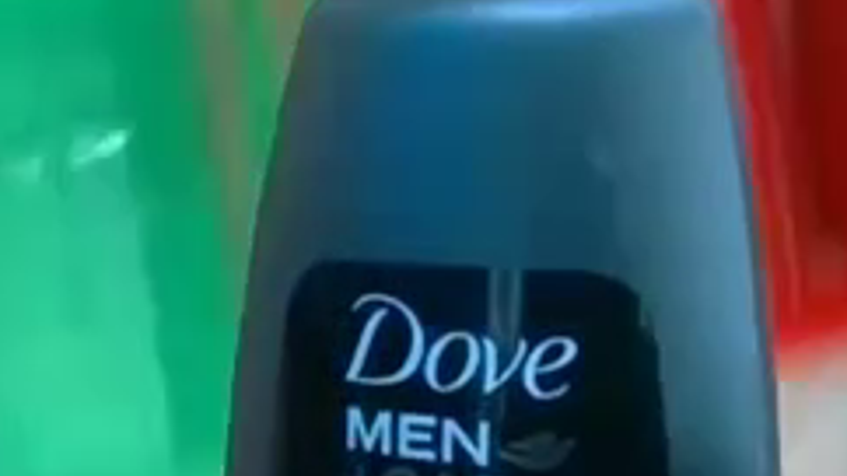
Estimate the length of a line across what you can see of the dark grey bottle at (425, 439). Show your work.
True size ≈ 4.0 cm
Endpoints: (231, 433), (776, 451)
Size in pixels = √((776 - 231)² + (451 - 433)²) = 545 px
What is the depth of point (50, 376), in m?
0.243
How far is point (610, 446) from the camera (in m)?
0.075
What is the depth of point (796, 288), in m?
0.397
